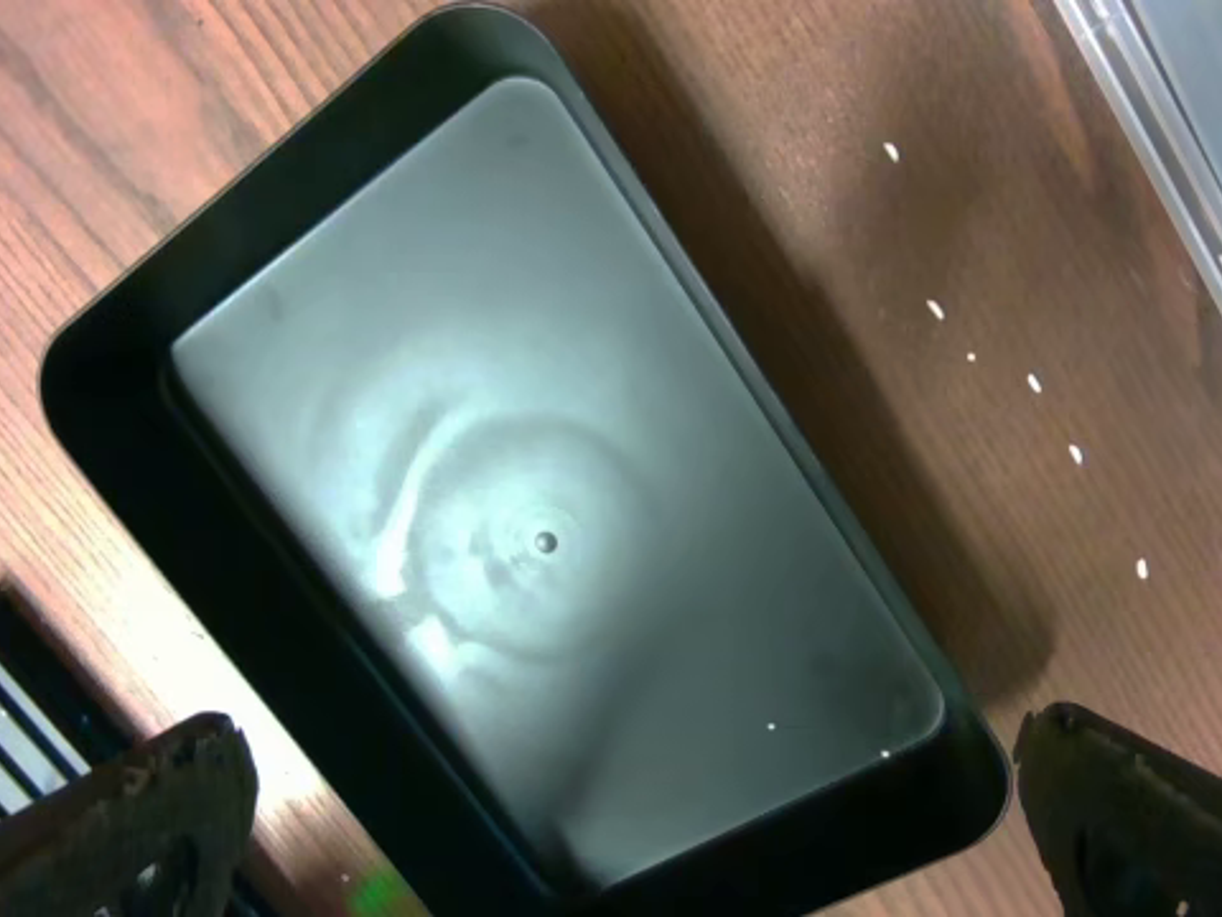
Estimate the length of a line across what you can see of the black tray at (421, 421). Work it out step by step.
True span ≈ 18.7 cm
Opposite edges: (271, 704), (768, 385)
Span in pixels = sqrt((768 - 271)^2 + (704 - 385)^2) = 591 px
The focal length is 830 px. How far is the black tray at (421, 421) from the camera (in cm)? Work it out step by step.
Distance = focal length * true span / span in pixels = 830 * 18.7 / 591 = 26.3 cm
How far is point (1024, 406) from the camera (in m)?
0.25
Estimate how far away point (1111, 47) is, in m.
0.22
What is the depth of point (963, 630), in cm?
26.5
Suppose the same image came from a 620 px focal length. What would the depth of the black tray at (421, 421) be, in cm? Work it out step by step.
Distance = focal length * true span / span in pixels = 620 * 18.7 / 591 = 19.6 cm
